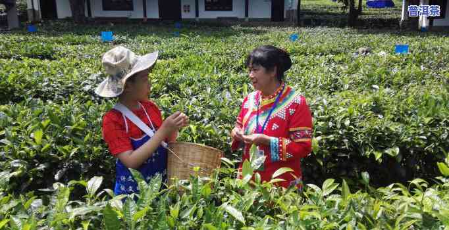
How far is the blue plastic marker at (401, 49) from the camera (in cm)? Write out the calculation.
Opposite edges: (394, 48), (408, 48)
True size parallel to the image plane ≈ 26.0 cm
Size in the image = 408 - 394 = 14 px
Focal length ≈ 390 px
Depth = focal length × true size / size in the image = 390 × 26.0 / 14 = 724.3 cm
